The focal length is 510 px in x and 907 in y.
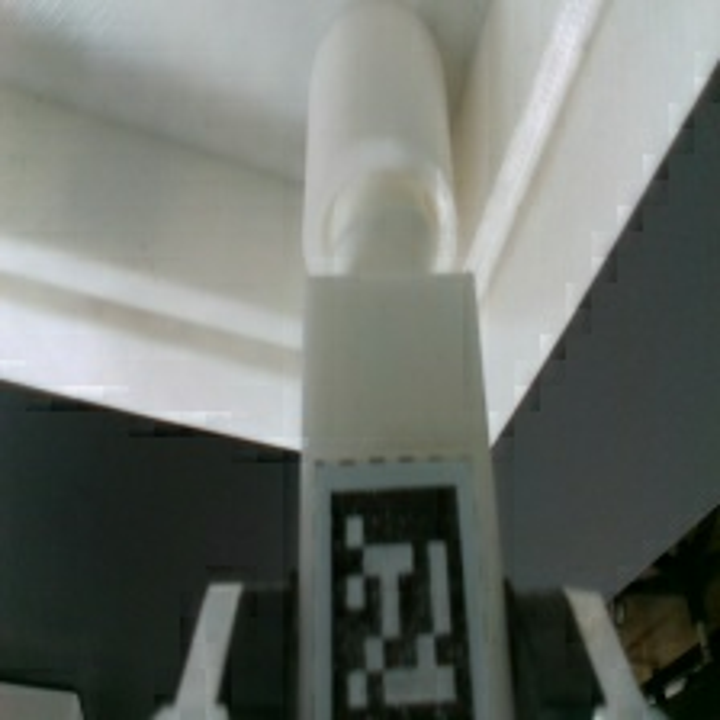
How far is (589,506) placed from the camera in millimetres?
232

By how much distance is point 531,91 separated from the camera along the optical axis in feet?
0.31

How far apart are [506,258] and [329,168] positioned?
41mm

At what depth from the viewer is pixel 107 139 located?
0.418 feet

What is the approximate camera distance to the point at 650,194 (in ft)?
0.47

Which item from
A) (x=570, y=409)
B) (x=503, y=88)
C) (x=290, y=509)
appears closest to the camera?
(x=503, y=88)

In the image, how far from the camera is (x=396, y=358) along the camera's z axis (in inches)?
3.15

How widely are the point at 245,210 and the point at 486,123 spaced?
0.06 m

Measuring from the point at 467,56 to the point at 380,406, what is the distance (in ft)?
0.22

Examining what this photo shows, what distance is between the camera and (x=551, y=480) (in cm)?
22.0

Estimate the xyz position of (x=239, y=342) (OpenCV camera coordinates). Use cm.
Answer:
(-3.4, -0.2, 13.5)

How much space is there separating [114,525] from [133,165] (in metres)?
0.14

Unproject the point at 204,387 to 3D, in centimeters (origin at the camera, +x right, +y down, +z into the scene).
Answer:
(-4.5, 0.5, 14.1)

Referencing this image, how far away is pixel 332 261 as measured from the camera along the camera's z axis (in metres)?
0.10

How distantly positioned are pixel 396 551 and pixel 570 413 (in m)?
0.14

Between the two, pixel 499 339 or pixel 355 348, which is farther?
pixel 499 339

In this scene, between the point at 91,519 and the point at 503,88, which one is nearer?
the point at 503,88

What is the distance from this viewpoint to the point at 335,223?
10.5 cm

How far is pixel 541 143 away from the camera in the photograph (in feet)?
0.32

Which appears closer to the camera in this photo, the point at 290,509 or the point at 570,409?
the point at 570,409

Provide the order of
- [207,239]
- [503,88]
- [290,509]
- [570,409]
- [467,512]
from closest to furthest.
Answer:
[467,512] → [503,88] → [207,239] → [570,409] → [290,509]

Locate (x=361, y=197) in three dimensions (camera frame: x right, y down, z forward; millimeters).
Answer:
(-1, -18, 103)

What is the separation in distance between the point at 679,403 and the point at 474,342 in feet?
0.50
